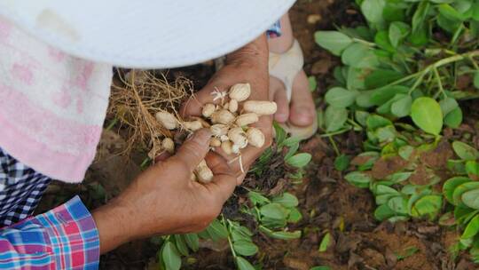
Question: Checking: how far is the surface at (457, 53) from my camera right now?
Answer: 129.2cm.

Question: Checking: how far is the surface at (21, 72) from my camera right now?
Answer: 89.9cm.

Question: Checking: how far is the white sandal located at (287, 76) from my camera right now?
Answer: 131.3cm.

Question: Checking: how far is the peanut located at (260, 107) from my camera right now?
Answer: 104.0cm.

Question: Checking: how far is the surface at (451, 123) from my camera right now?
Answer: 123.5cm.

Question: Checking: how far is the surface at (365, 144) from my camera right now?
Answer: 127.9cm.

